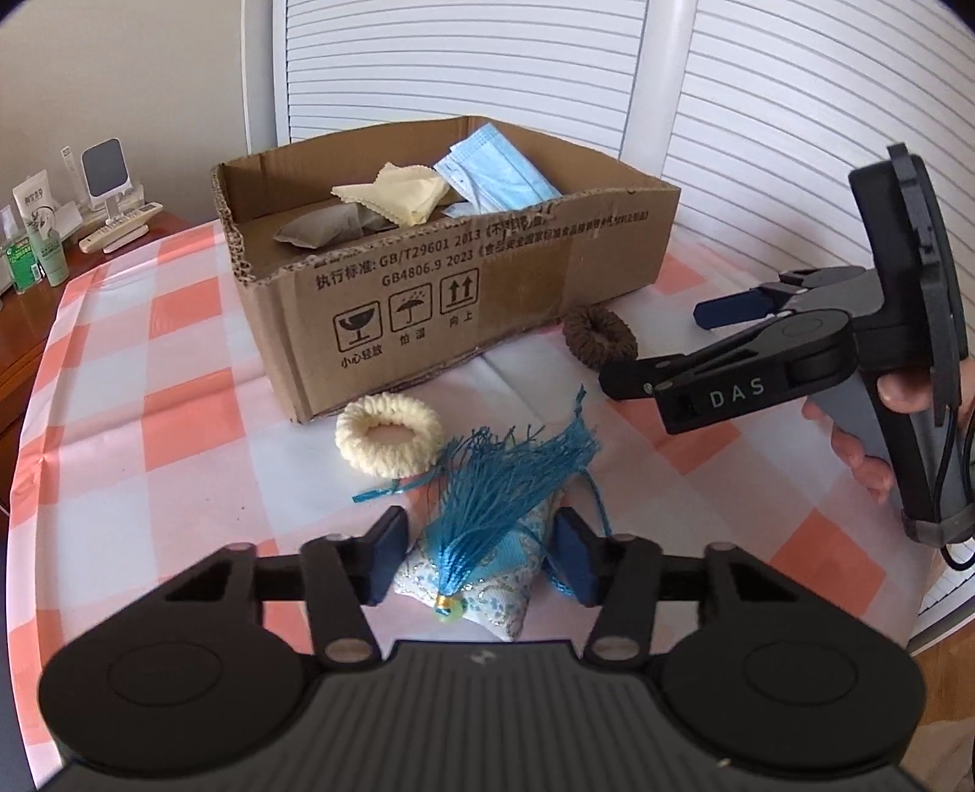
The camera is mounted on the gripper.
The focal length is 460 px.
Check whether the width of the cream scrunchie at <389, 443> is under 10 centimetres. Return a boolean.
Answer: true
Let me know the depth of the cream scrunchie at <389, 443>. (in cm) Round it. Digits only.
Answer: 19
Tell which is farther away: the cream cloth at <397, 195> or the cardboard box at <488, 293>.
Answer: cream cloth
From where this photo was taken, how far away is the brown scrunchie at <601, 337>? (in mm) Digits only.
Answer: 239
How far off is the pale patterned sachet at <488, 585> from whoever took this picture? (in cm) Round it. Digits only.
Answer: 14
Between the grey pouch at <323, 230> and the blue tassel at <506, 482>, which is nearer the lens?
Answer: blue tassel
